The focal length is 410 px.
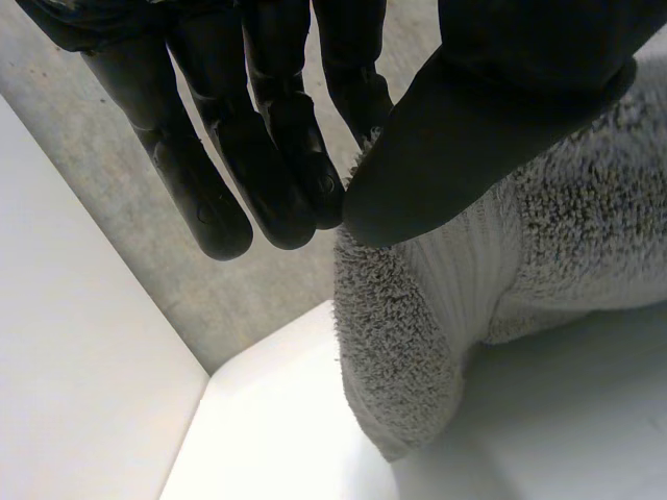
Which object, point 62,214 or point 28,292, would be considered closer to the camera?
point 28,292

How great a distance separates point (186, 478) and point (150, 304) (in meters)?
0.316

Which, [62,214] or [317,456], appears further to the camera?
[62,214]

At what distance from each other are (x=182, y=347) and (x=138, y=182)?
0.284 meters

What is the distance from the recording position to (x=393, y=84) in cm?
67.5

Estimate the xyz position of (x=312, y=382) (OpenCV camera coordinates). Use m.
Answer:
(-0.026, 0.152, 0.479)

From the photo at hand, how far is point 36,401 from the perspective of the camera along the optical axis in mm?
388

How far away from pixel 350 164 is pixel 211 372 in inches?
17.55

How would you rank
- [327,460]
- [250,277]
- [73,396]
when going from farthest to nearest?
[250,277] > [73,396] > [327,460]

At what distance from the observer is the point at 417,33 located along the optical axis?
662mm

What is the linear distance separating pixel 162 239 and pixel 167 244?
0.039ft

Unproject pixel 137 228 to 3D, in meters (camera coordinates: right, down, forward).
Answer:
(-0.327, -0.041, 0.676)

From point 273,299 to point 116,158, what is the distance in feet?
1.128

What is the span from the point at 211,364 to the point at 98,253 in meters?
0.266

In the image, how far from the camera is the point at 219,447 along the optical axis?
1.529 feet

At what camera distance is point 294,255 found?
71.1 centimetres

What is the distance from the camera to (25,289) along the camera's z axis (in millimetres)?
453

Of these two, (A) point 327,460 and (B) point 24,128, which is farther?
(B) point 24,128

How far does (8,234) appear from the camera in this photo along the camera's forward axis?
0.476 meters

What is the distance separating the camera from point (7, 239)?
0.472 metres

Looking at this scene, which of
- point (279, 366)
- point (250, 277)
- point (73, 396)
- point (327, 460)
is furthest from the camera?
point (250, 277)

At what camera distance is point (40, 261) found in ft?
1.634

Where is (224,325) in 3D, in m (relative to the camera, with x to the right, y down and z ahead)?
(-0.194, 0.127, 0.722)
